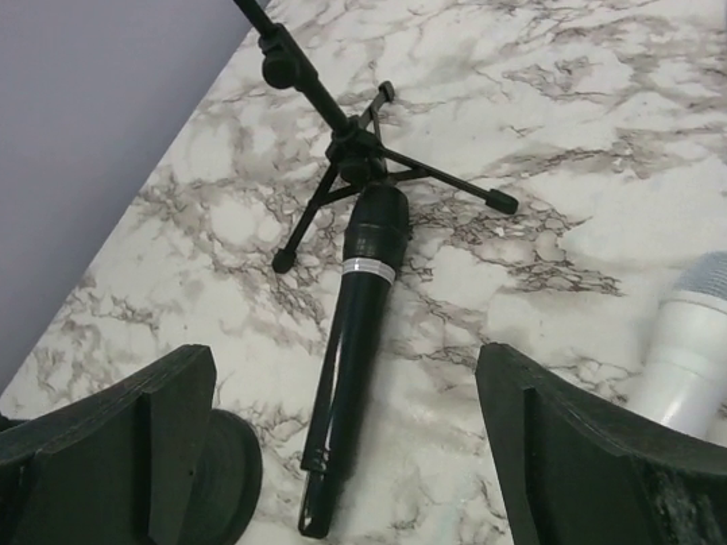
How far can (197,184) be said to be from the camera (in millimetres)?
581

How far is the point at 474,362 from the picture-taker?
0.33m

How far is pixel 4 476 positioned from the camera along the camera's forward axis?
64 millimetres

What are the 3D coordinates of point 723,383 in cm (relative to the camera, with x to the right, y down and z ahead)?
(16.6, 5.1, 23.8)

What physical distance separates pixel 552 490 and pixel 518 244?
0.27 meters

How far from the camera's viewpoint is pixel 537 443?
0.10m

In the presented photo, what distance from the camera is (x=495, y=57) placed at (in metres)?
0.45

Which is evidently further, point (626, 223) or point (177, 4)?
point (177, 4)

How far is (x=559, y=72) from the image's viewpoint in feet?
1.32

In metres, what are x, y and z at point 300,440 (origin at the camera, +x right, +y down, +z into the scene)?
(-0.043, 0.115, 0.360)

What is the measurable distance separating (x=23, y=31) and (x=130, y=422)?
625 millimetres

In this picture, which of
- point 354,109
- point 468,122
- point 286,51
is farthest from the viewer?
point 354,109

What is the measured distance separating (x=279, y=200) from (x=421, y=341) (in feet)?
0.71

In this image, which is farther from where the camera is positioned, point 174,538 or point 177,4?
point 177,4

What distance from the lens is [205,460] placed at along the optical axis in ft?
1.21

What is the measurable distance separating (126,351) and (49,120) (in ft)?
0.95

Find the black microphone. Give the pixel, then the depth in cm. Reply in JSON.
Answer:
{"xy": [356, 347], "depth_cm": 33.7}

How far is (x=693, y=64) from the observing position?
35.0 cm
